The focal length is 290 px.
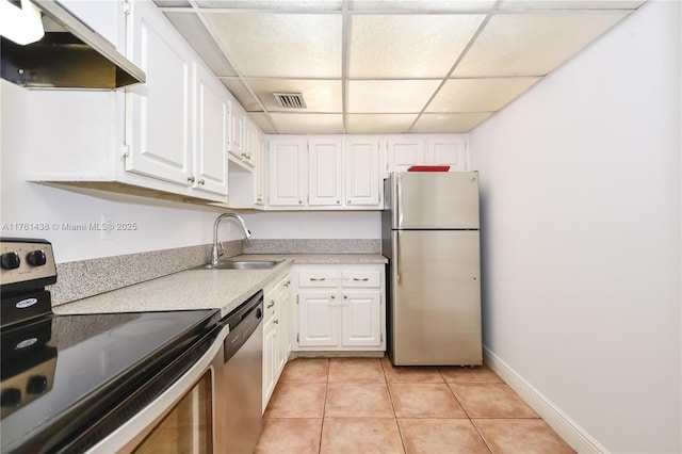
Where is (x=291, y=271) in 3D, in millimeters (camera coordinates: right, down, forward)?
(-452, 404, 2652)

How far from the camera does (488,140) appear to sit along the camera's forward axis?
8.57ft

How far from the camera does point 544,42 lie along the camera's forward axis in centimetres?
154

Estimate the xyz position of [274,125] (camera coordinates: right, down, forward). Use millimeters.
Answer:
(-629, -961, 2746)

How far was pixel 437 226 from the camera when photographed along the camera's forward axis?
2.48 metres

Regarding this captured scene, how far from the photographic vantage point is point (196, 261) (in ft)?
7.18

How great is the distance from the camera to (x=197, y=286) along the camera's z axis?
4.97ft

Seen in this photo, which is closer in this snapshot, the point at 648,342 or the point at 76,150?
the point at 76,150

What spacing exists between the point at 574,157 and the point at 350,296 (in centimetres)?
192

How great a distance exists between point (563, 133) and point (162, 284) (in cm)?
244

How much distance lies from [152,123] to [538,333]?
98.5 inches

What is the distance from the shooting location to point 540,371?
6.33 feet

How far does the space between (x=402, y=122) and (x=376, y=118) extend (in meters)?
0.26

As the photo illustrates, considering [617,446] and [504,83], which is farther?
[504,83]

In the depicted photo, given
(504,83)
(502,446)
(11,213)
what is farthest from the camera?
(504,83)

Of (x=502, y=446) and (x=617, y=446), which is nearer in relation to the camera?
(x=617, y=446)

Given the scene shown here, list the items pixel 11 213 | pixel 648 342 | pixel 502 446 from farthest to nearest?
pixel 502 446 > pixel 648 342 > pixel 11 213

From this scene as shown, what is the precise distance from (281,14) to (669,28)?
162 centimetres

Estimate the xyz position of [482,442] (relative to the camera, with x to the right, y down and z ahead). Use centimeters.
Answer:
(81, 124, 167)

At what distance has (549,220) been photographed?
72.3 inches

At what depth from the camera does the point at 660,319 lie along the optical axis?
47.4 inches

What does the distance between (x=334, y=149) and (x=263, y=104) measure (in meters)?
0.91

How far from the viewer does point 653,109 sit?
1221 mm
